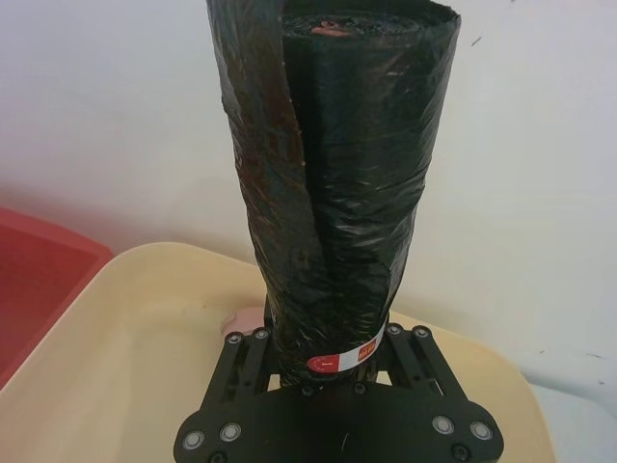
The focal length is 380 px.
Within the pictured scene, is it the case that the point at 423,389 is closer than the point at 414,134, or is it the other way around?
the point at 414,134

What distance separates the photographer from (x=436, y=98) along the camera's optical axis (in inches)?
2.87

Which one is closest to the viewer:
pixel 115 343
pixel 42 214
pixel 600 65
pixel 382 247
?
pixel 382 247

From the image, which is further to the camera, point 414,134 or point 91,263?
point 91,263

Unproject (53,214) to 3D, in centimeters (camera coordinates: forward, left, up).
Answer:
(34.6, 23.7, 1.5)

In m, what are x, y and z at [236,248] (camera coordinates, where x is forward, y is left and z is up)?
(0.334, 0.065, -0.015)

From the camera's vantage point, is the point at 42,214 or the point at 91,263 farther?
the point at 42,214

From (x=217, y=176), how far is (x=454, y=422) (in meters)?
0.232

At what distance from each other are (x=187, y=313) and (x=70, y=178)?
0.150m

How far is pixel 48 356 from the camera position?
23.0 cm

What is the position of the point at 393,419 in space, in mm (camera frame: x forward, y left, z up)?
(104, -23, -52)

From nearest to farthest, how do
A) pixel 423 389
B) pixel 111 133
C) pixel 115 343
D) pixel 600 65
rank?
1. pixel 423 389
2. pixel 600 65
3. pixel 111 133
4. pixel 115 343

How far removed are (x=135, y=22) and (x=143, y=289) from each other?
20.0cm

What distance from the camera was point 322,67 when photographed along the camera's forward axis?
0.202 feet

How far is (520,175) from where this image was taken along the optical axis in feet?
0.788

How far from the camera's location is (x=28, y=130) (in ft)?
0.944

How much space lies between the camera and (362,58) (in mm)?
61

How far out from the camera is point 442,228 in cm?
27.9

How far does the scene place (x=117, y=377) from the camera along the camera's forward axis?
0.293m

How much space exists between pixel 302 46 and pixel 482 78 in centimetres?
18.3

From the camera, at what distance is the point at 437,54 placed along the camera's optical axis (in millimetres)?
66

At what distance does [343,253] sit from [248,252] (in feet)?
0.834

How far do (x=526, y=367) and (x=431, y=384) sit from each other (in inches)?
12.60
